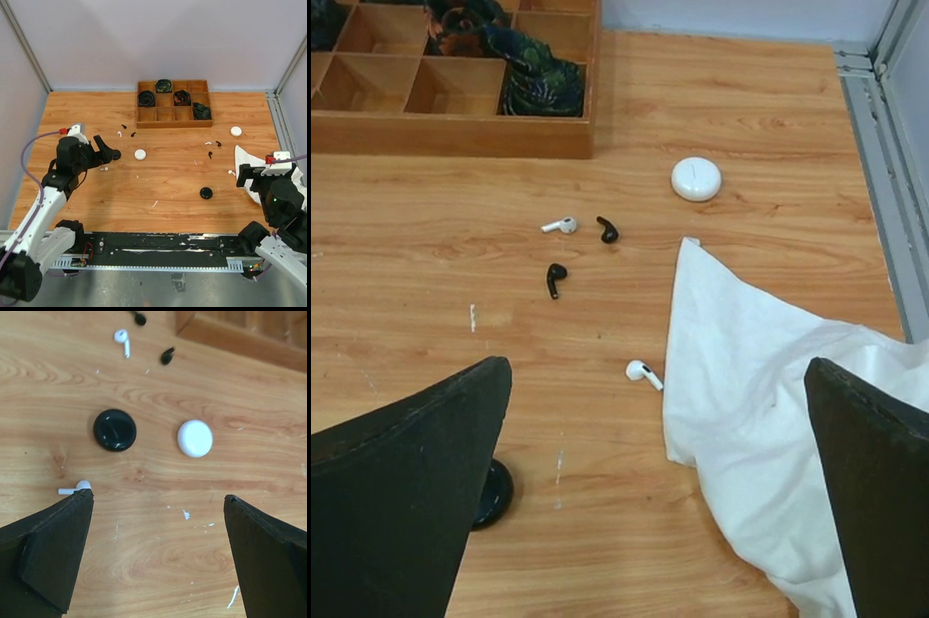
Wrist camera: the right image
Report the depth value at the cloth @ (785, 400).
359 mm.
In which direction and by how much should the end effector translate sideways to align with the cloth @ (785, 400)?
Right: 83 mm.
